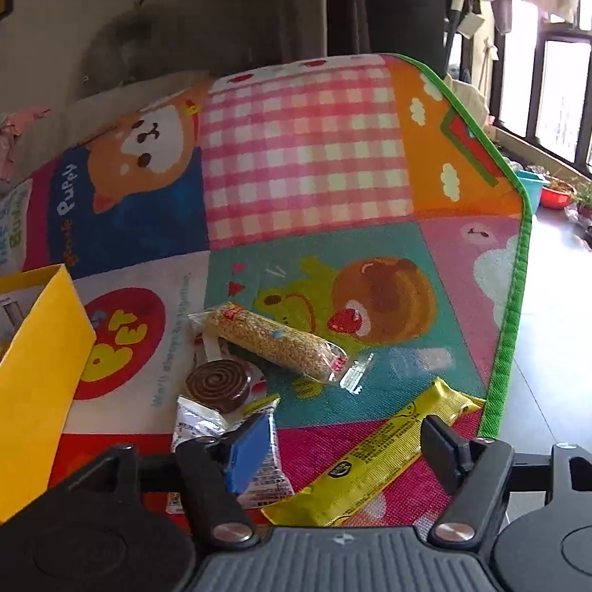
Q: Would nudging the camera rightward bring the box @ 25,396 closer to the middle of the view?
A: no
Q: Which side should I shove the blue tub @ 534,183 from, left or right, so it slides out of the frame across the more distant side edge?
A: right
